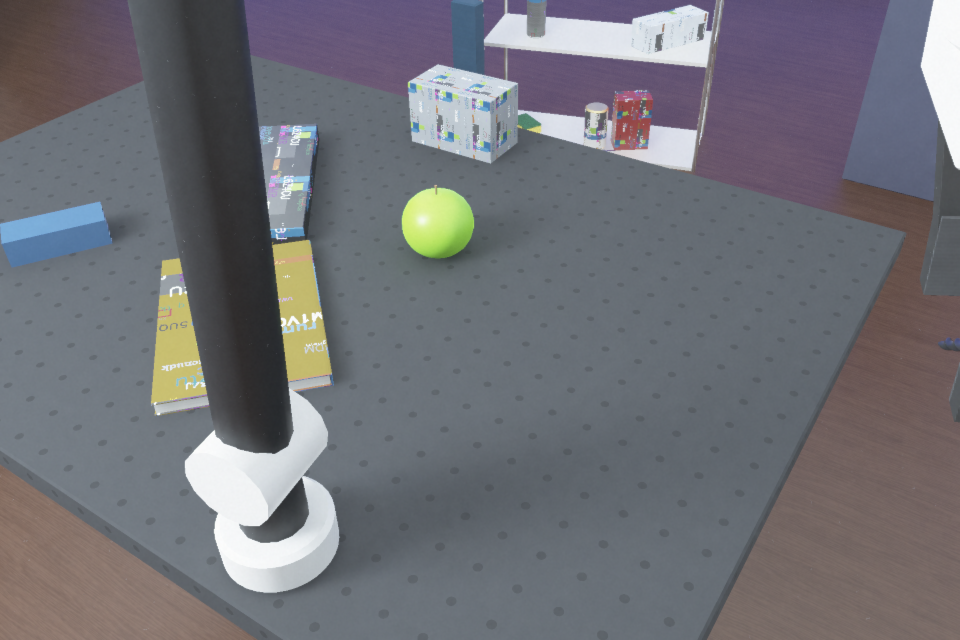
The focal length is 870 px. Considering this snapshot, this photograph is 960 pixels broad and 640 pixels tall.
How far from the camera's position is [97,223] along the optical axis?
928mm

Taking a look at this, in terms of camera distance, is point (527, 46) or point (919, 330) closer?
point (919, 330)

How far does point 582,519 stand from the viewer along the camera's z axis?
64.2cm

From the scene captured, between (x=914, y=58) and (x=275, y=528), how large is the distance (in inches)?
83.68

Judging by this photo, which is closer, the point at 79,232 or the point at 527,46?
the point at 79,232

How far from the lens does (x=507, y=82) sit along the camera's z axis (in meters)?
1.070

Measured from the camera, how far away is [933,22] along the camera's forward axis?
0.893 ft

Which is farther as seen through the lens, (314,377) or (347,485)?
(314,377)

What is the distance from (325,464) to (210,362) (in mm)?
223

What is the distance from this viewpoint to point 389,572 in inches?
23.95

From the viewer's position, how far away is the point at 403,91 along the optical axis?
2.926 metres

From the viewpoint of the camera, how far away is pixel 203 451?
0.530m

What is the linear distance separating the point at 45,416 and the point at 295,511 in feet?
0.960

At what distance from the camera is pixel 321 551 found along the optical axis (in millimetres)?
595

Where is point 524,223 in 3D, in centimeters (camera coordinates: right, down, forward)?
(4.9, -10.7, 96.6)

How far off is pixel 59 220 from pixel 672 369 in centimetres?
65.8

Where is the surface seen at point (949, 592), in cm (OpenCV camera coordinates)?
(74.2, 43.1, 137.5)
